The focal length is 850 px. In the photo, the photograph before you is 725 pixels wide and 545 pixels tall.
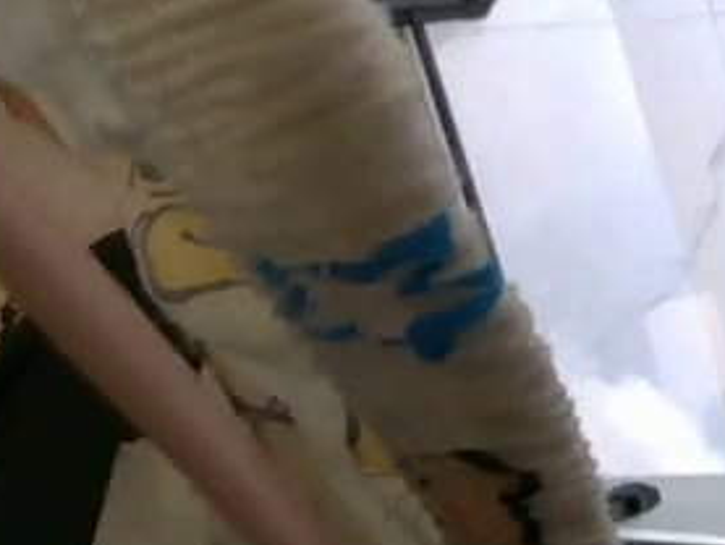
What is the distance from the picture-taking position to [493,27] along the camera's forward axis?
803 millimetres

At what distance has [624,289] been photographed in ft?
2.52

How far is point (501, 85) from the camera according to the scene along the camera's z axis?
789 mm

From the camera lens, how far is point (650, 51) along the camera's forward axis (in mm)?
826

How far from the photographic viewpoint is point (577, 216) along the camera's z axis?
774 millimetres

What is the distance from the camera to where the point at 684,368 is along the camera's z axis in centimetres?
76.2

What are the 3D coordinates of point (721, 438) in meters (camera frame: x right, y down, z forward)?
(0.329, 0.152, 0.752)

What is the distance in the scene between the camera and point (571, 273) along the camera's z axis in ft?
2.50

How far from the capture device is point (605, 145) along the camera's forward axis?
2.614 ft

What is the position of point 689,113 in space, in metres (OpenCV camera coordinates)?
(0.324, -0.157, 0.818)

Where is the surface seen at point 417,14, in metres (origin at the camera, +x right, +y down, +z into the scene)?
(0.053, -0.243, 0.798)

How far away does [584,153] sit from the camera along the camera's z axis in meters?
0.79
